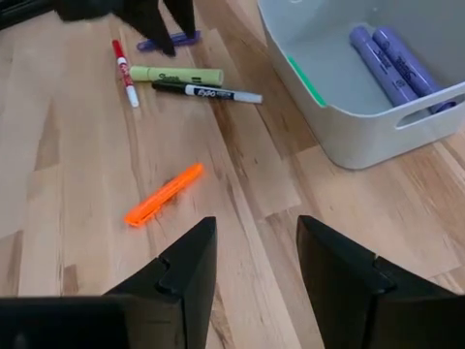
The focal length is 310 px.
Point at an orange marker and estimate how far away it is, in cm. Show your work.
Position in the image: (148, 207)
Opposite edges: (128, 223), (203, 167)
Size in the image = √((203 − 128)² + (223 − 167)²) = 94 px
Actual size ≈ 8.6 cm
Distance from the camera = focal length × actual size ÷ size in the image = 310 × 8.6 ÷ 94 = 28.4 cm
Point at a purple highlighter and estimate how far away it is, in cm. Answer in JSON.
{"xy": [397, 90], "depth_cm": 28.3}
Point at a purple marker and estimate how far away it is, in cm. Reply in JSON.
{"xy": [409, 66], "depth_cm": 29.2}
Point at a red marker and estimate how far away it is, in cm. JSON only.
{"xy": [122, 62], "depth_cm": 40.4}
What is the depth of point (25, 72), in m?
0.459
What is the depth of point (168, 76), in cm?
36.8
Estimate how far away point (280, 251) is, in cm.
25.1
